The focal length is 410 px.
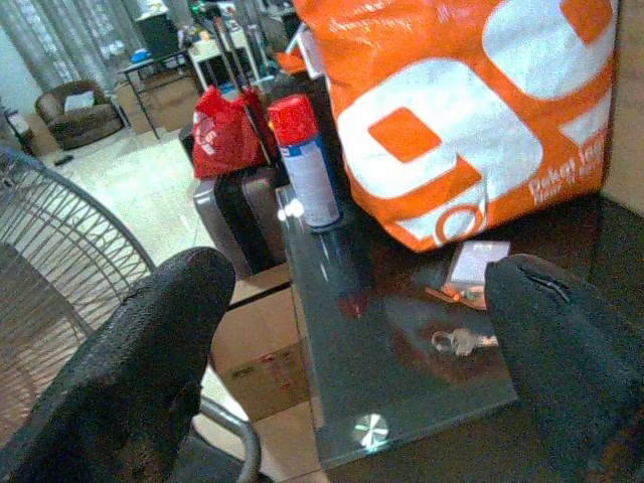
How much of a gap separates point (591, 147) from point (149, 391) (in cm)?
56.0

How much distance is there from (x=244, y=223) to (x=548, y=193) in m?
0.884

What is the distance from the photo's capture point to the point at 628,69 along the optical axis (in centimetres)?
42.7

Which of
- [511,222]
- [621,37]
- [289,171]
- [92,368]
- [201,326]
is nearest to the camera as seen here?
[92,368]

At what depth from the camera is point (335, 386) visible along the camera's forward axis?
0.419m

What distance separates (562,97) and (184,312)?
1.609 feet

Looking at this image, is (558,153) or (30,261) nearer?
(30,261)

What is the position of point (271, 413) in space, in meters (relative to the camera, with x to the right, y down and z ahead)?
(-0.143, 0.460, 1.126)

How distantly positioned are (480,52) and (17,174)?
0.445 meters

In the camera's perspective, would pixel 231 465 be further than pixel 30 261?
Yes

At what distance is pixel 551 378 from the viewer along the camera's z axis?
7.3 cm

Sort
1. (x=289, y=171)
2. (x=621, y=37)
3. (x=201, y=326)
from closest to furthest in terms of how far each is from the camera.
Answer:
(x=201, y=326), (x=621, y=37), (x=289, y=171)

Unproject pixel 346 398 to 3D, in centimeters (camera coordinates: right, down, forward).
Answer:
(2.3, 15.1, 40.5)

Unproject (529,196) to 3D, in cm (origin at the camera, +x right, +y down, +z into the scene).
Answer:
(25.1, -5.9, 49.6)

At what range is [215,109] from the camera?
1.139 metres

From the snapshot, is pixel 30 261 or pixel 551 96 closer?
pixel 30 261

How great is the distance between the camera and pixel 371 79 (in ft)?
1.414

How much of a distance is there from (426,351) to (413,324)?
1.58 inches

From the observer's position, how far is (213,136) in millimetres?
1139

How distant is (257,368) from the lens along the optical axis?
1.019 meters

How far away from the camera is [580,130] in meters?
0.467

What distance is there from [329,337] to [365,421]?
116 millimetres

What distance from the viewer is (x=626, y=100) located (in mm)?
442
